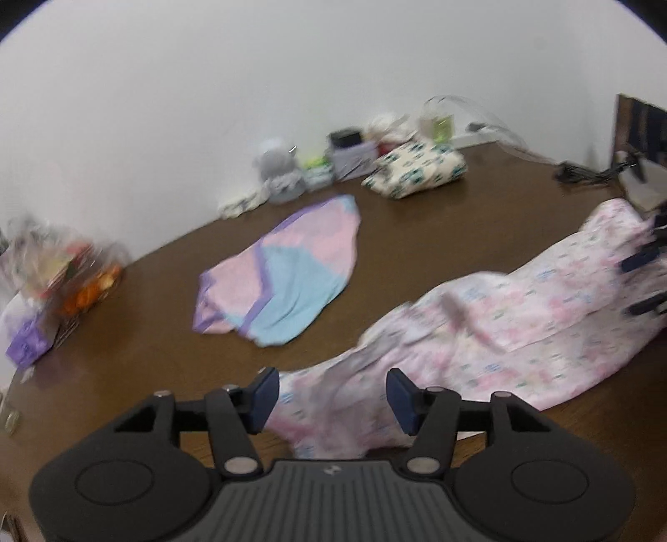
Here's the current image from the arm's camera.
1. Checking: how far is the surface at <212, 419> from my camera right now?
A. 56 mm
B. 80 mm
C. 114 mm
B
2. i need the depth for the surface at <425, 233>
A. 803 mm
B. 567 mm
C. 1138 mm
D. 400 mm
D
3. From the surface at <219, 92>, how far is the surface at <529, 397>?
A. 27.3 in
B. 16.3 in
A
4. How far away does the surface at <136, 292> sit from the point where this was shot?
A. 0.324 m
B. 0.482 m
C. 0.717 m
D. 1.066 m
B
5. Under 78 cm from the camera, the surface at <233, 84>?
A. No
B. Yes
B
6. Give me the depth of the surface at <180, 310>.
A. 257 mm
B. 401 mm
B
